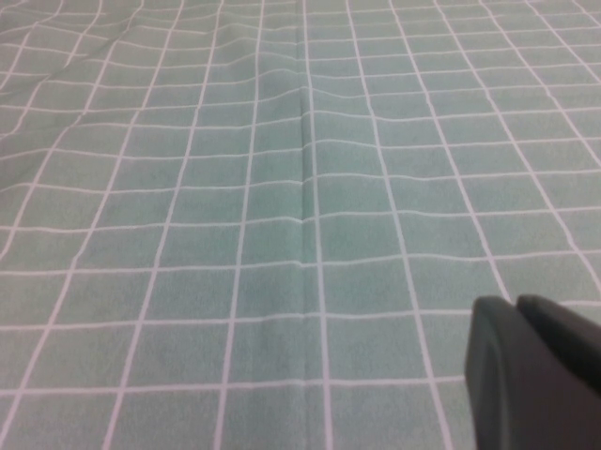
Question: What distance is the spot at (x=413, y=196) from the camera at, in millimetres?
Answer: around 354 mm

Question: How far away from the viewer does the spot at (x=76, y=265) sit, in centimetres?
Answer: around 33.1 cm

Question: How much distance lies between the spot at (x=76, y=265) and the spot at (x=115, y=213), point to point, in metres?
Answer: around 0.049 m

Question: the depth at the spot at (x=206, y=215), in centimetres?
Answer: around 35.9 cm

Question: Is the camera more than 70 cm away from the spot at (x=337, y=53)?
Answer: no

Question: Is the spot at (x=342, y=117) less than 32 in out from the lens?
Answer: yes

